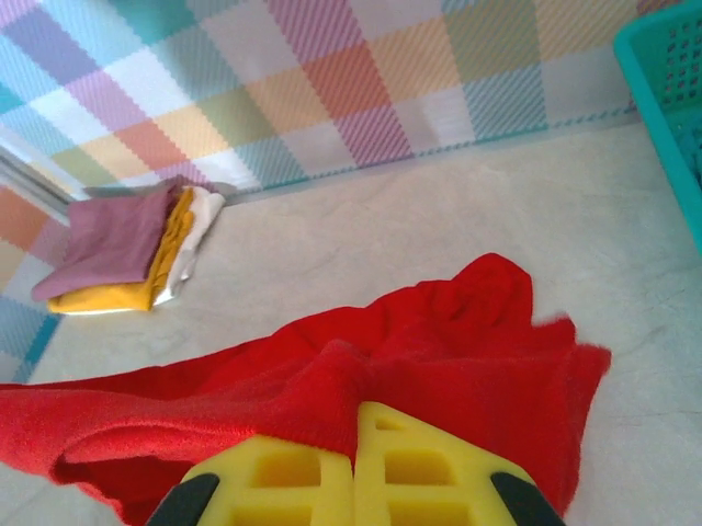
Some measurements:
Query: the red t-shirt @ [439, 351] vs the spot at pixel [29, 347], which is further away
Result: The spot at pixel [29, 347].
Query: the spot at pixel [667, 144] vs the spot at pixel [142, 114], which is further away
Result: The spot at pixel [142, 114].
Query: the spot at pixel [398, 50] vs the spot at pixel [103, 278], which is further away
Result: The spot at pixel [103, 278].
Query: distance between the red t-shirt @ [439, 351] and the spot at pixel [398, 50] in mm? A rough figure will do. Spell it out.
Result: Three hundred thirty-nine millimetres.
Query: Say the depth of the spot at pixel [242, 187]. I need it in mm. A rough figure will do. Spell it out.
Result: Seven hundred thirty-seven millimetres.
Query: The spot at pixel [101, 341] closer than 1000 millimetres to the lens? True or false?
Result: True.
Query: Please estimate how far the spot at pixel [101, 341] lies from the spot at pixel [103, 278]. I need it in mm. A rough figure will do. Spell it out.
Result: One hundred millimetres.
